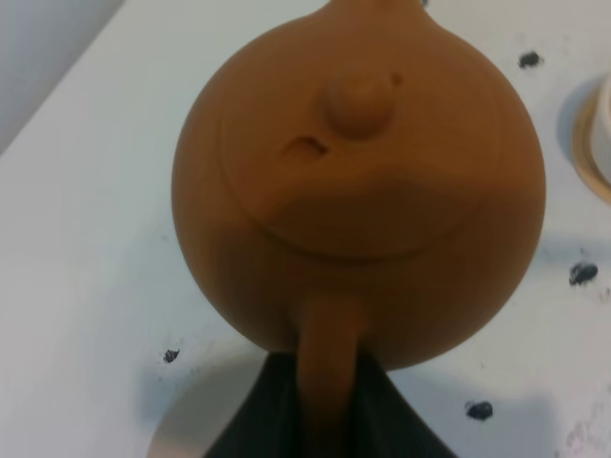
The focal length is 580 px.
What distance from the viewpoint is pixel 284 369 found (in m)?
0.093

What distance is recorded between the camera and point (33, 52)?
419 mm

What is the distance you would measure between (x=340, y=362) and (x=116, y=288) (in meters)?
0.260

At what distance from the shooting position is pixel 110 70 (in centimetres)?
38.4

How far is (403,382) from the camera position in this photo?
0.838 feet

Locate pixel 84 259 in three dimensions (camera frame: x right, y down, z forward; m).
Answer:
(-0.129, 0.019, 0.343)

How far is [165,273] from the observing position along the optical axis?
319mm

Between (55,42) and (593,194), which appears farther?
(55,42)

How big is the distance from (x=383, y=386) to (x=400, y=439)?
1.5cm

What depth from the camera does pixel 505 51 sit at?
28.8cm

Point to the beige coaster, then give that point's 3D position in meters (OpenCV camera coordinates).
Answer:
(177,434), at (-0.063, 0.102, 0.286)

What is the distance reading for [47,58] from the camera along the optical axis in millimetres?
414

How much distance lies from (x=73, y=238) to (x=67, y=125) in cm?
8.1

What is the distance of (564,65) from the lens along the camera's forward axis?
0.275m

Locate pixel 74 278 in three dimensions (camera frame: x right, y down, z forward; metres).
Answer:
(-0.134, 0.030, 0.341)

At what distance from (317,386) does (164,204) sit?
0.851ft

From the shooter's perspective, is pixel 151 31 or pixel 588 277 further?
pixel 151 31
